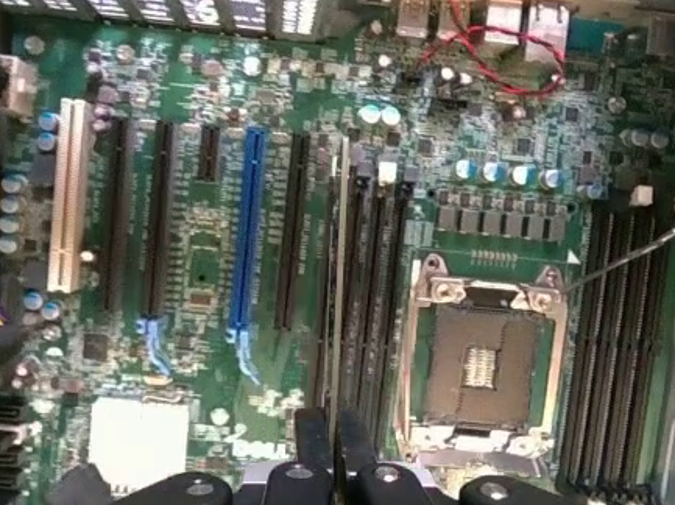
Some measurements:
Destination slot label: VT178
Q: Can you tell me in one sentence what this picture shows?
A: It shows a green computer motherboard seen from above, with a black gripper holding a thin stick-like part over some of its slots.
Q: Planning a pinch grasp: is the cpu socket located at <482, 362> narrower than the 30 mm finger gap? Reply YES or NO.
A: NO.
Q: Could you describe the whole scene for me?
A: A green circuit board fills the view, with black, blue and white slots on the left and an empty processor socket in a metal frame on the right. Banks of long dark slots sit on either side of the socket, and a red wire loops near the top. Black gripper fingers reach in from the bottom edge, around a thin upright piece.
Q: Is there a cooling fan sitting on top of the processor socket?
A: No, the socket is uncovered.
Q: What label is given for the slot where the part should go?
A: VT178
